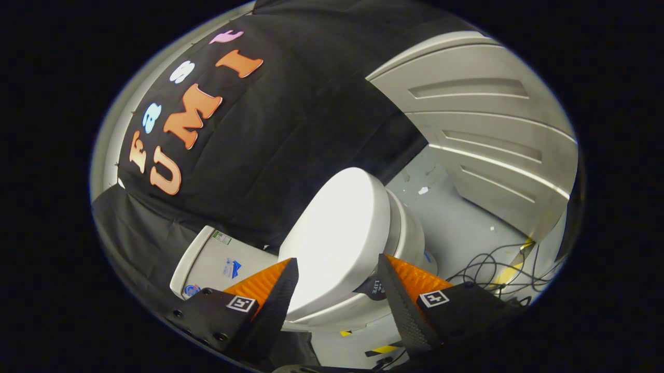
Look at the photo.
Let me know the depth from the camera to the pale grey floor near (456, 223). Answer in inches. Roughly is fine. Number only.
21

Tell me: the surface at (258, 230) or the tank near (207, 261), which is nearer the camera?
tank near (207, 261)

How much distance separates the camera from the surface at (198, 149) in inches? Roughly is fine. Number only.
31

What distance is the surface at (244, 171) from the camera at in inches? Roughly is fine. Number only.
38

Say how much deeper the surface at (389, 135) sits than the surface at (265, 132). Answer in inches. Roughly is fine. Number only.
9

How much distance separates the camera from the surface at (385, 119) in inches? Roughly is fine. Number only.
42

